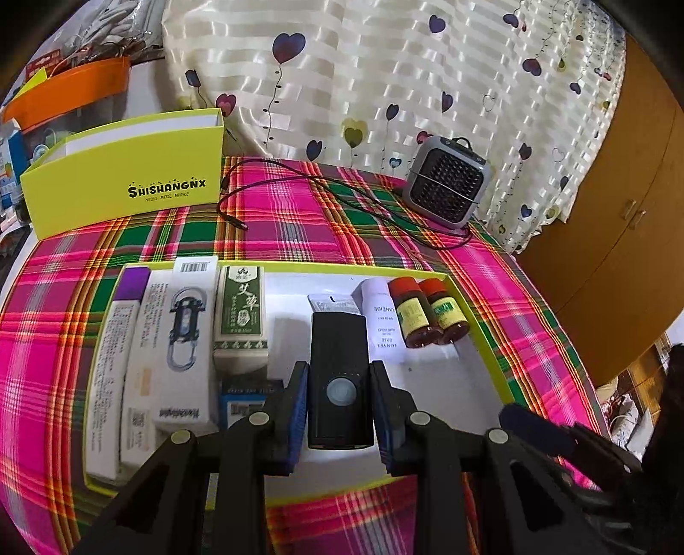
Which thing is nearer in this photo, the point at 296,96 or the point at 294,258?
the point at 294,258

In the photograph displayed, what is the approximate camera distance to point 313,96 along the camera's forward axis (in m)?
0.376

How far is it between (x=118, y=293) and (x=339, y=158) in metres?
0.569

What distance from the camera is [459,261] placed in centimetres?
33.6

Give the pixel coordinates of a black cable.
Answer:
[308, 177]

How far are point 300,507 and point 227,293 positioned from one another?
0.451 feet

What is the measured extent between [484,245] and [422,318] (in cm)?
31.5

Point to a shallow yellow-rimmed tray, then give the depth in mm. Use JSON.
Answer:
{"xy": [476, 331], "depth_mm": 205}

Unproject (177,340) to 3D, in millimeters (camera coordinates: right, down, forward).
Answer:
(-82, 20, 113)

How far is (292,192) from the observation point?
1.092ft

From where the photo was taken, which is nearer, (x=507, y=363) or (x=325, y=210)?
(x=507, y=363)

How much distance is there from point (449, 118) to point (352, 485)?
2.587 ft

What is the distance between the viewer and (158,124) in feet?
0.810

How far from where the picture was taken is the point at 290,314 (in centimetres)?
19.7

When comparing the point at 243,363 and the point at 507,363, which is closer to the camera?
the point at 243,363

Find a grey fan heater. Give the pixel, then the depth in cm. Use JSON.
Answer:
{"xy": [447, 182], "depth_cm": 34.4}

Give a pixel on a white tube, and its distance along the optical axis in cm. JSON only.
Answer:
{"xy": [378, 318], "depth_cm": 19.7}

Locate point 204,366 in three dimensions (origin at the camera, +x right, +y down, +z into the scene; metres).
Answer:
(-0.063, 0.032, 0.109)

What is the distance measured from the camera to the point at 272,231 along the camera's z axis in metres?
0.262

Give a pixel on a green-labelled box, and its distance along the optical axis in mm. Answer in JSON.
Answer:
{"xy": [242, 316], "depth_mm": 146}

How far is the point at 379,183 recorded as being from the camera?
443 millimetres

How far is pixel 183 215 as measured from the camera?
0.802ft
